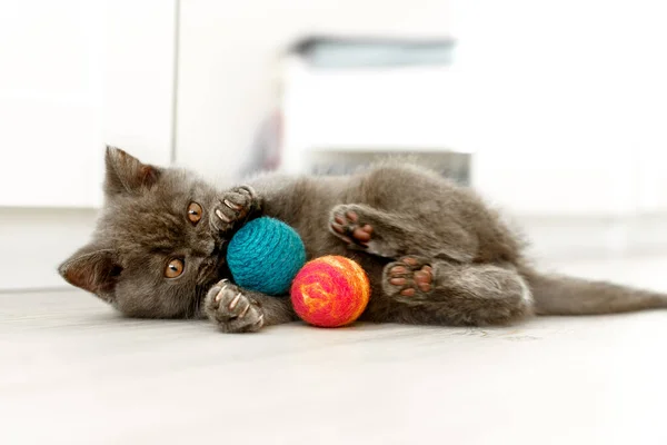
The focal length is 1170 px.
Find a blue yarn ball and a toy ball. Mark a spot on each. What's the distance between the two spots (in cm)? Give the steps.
Blue yarn ball: at (266, 256), depth ≈ 66.5 cm
Toy ball: at (330, 292), depth ≈ 65.8 cm
Offset in the image plane ≈ 4.1 cm
Depth offset = 66.5 - 65.8 = 0.7 cm
Total distance = √(offset in the image plane² + depth offset²) = √(4.1² + 0.7²) = 4.2 cm
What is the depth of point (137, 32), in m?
0.869
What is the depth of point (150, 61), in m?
0.880
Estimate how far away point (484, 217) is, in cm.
71.0
